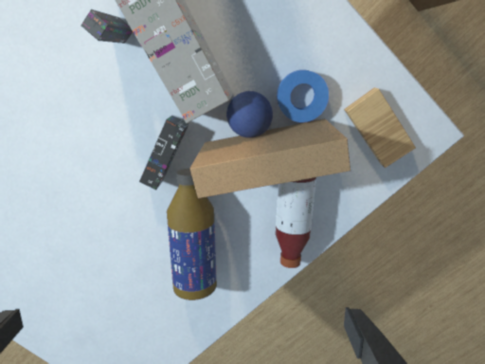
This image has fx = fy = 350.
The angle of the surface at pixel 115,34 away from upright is 0°.
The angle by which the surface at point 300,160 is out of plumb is 90°.
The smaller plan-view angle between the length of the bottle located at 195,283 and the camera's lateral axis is 90°.
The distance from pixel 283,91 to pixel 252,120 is 61 millimetres.
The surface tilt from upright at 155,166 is 90°.
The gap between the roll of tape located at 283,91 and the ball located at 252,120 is 10 millimetres.
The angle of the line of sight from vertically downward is 20°.
